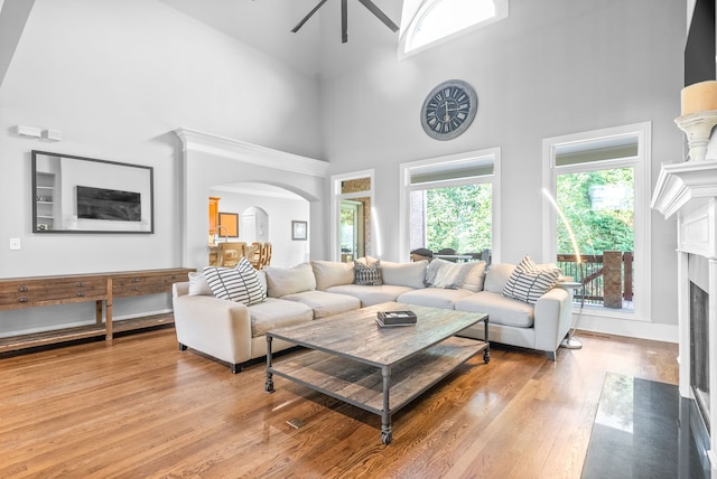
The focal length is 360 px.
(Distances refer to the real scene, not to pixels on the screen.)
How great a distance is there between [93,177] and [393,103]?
14.5ft

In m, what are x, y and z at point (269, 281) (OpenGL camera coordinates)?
(-1.03, -0.49, -4.16)

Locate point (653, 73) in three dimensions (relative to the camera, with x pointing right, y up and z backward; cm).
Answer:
(321, 181, -389)

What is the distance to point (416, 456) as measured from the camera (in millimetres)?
1844

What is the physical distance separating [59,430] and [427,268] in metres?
4.01

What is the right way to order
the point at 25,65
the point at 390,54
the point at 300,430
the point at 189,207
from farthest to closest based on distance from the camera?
the point at 390,54 → the point at 189,207 → the point at 25,65 → the point at 300,430

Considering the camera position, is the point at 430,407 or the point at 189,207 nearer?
the point at 430,407

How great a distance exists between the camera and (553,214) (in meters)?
4.55

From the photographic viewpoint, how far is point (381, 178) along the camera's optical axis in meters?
6.20

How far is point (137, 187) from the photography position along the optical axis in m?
4.69

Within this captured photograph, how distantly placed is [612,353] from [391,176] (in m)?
3.88

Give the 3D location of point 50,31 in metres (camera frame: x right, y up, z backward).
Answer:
(-3.43, 2.32, -4.00)

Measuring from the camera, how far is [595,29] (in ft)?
13.8

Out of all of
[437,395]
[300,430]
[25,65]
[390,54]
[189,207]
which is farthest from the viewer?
[390,54]

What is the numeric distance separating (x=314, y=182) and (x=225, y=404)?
199 inches

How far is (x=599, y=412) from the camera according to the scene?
2.21 metres

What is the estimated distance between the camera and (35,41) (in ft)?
12.8

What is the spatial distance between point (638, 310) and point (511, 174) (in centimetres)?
216

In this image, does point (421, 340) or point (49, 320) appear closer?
point (421, 340)

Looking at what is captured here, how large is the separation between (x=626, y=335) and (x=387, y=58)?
5302 mm

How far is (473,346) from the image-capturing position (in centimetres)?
313

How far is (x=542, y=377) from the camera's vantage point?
2.88 metres

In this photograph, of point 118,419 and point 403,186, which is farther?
point 403,186
